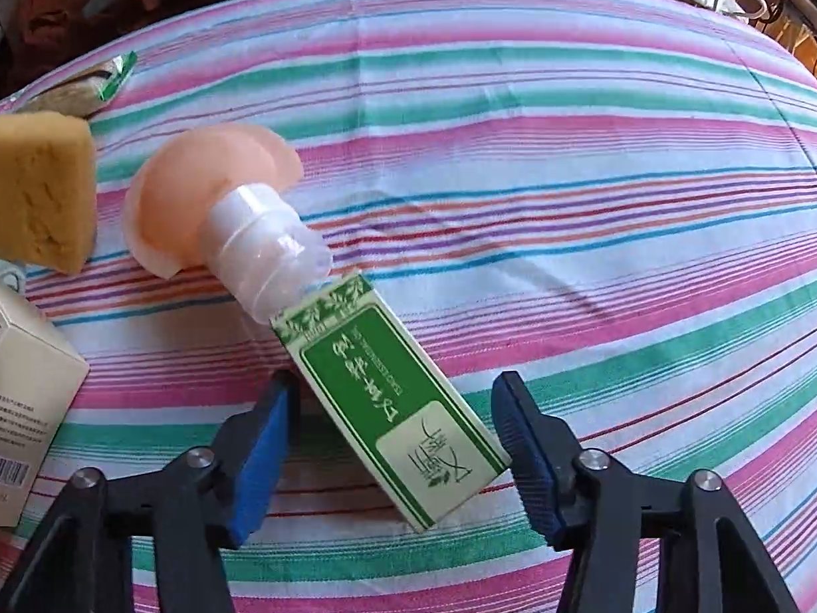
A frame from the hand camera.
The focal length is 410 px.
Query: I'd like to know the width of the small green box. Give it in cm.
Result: Approx. 2.9 cm.
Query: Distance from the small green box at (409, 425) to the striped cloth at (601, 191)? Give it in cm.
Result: Approx. 13.3 cm.
